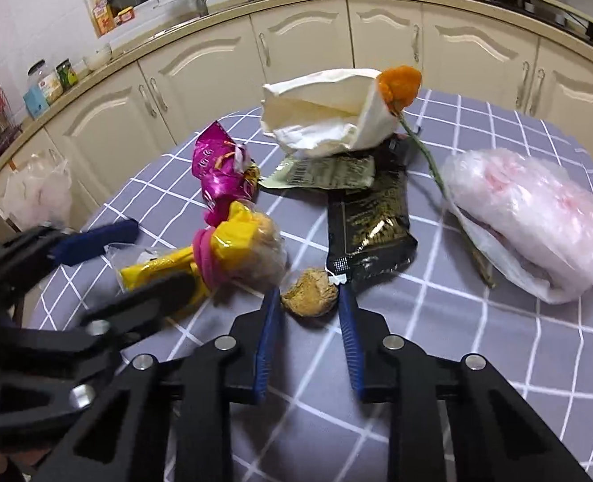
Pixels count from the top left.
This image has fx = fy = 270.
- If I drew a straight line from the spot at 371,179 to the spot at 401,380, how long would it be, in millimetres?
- 113mm
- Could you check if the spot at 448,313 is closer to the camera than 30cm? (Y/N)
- Y
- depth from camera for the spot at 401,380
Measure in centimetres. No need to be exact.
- 6cm
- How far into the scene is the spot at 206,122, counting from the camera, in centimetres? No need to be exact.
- 97cm
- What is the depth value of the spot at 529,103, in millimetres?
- 462mm
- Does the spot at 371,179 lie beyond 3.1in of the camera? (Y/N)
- Y
